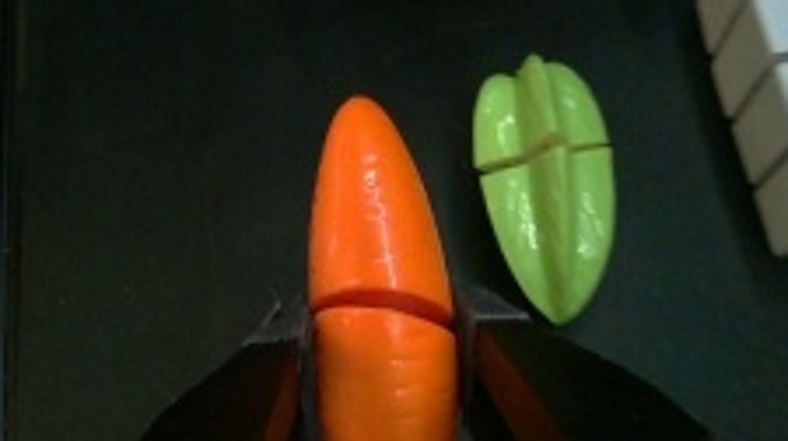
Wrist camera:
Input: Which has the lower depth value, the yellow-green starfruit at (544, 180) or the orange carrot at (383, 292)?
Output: the orange carrot
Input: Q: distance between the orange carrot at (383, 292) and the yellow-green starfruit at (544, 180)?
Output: 4.2 inches
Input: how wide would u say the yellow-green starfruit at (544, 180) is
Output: 2.0 inches
